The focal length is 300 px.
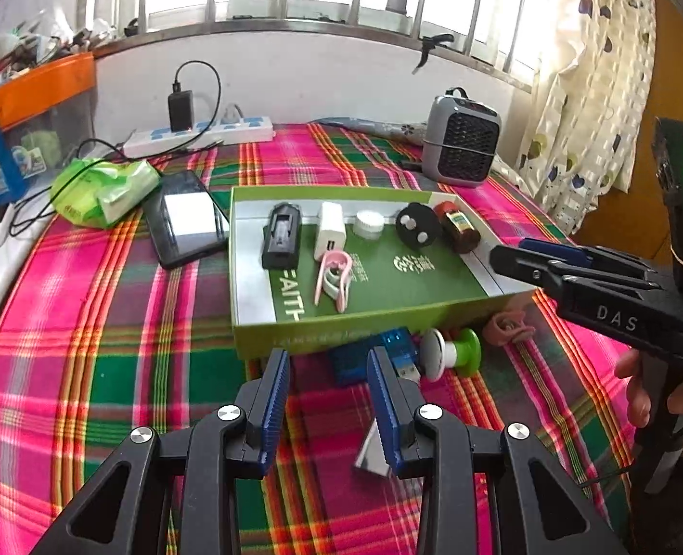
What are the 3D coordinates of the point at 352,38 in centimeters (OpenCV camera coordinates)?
(2.9, -47.0, 44.3)

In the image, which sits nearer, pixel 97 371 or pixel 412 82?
pixel 97 371

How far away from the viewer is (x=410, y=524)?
4.56 inches

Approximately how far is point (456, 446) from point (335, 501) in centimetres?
10.1

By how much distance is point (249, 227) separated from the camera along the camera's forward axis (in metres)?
0.253

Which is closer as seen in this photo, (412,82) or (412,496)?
(412,496)

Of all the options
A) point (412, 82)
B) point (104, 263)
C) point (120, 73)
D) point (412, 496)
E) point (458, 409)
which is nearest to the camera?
point (412, 496)

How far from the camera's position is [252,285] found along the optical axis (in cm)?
20.7

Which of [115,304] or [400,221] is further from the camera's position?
[400,221]

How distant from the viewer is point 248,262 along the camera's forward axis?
0.222 metres

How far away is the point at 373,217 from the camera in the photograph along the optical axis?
0.876 feet

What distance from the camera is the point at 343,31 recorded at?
431 mm

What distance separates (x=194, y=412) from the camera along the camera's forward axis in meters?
0.145

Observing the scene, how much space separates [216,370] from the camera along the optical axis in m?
0.167

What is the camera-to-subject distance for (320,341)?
17.2 cm

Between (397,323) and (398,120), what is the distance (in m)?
0.564

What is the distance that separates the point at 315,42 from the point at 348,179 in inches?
13.38

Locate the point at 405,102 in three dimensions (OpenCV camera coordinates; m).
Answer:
(0.144, -0.383, 0.561)

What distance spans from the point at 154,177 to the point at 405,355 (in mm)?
307

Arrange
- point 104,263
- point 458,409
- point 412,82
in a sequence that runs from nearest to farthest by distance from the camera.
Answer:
1. point 458,409
2. point 104,263
3. point 412,82

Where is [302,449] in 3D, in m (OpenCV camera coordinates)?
(-0.021, 0.095, 0.143)

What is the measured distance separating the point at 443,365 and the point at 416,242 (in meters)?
0.138

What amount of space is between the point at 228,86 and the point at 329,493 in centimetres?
62.3
